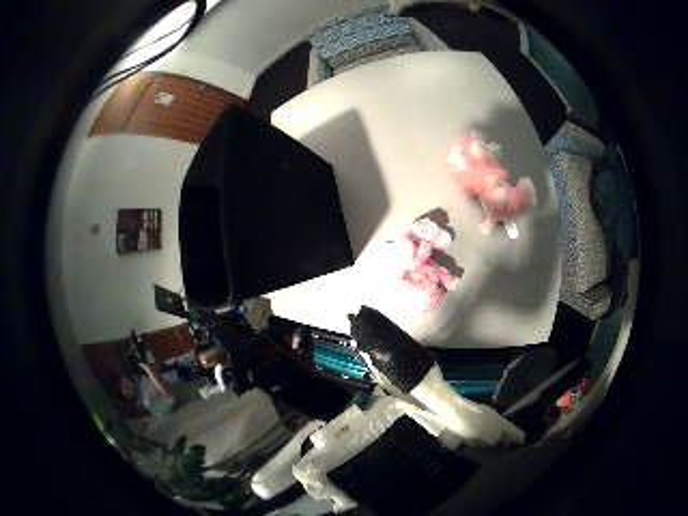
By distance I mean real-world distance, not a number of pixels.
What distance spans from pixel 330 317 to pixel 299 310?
109 mm

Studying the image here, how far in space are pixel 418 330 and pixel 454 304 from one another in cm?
9.6

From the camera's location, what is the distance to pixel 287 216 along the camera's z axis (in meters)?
0.221

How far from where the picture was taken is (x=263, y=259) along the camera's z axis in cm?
17.4

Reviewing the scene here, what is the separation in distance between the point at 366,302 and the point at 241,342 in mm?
795

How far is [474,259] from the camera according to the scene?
255mm

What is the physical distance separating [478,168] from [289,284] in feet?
1.056

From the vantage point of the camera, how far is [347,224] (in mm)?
382

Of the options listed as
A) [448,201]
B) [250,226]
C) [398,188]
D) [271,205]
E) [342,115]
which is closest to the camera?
[250,226]

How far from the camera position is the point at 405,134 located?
0.297 metres

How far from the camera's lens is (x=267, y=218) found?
0.190 m

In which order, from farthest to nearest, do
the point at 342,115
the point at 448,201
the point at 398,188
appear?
the point at 342,115 → the point at 398,188 → the point at 448,201

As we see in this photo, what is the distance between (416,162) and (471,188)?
13.7cm

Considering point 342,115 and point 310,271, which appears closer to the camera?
point 310,271

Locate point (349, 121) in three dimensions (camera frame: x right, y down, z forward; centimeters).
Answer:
(2.3, -35.7, 35.8)

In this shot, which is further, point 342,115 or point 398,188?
point 342,115

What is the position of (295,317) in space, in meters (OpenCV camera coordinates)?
(-0.143, 0.199, 0.484)

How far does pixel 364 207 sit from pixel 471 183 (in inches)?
8.73

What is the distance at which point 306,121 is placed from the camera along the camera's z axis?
0.425 m

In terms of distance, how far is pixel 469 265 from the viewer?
0.259m

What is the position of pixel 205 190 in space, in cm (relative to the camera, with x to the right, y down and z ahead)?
(-35.4, -16.8, 32.7)

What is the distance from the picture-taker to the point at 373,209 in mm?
349
